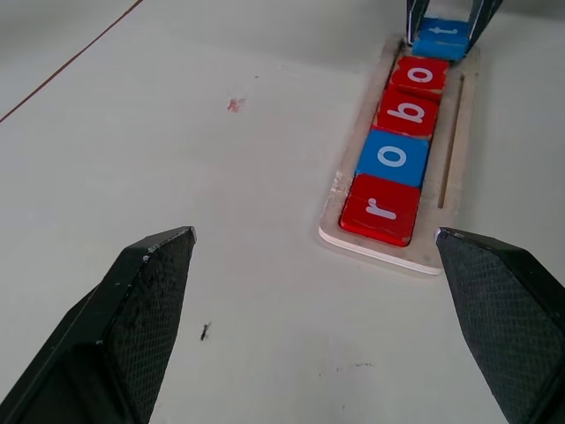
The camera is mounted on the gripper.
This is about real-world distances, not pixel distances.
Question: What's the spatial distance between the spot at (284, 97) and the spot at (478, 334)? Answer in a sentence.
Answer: In the real scene, the spot at (284, 97) and the spot at (478, 334) are separated by 0.167 m, point to point.

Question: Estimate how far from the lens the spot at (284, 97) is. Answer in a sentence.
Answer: From where the picture was taken, the spot at (284, 97) is about 0.209 m away.

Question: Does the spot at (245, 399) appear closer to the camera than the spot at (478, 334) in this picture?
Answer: no

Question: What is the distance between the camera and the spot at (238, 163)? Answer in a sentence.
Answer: The estimated depth of the spot at (238, 163) from the camera is 0.183 m.

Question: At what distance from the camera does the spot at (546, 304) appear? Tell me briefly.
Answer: The scene depth at the spot at (546, 304) is 0.061 m.

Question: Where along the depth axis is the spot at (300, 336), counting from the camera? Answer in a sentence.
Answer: The camera is separated from the spot at (300, 336) by 0.136 m.

